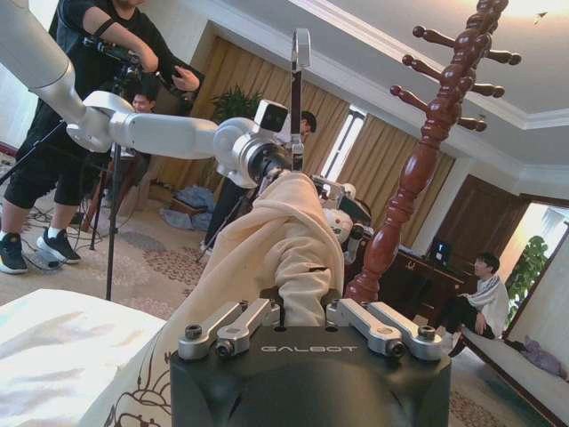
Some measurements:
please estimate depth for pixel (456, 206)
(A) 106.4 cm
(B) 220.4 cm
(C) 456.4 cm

C

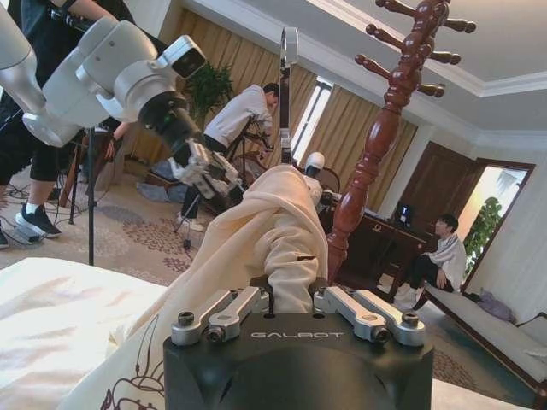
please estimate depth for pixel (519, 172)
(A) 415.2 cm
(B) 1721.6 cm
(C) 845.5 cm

A

